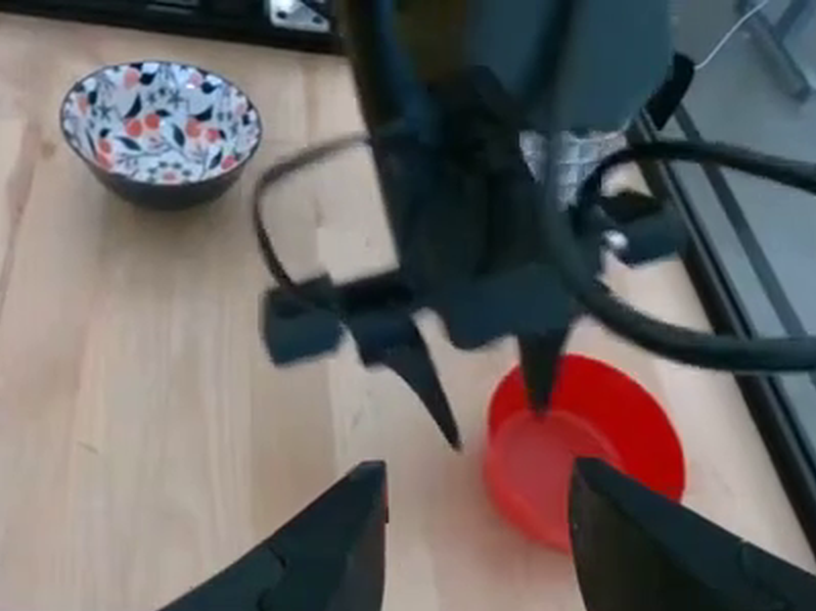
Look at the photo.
**Question:** To slide the red bowl @ (606, 421) toward the centre of the photo, which side of it should I push, right or left?
**Answer:** Right

**Question:** Is it true that the patterned bowl @ (162, 125) is anywhere but the left half of the image?
**Answer:** No

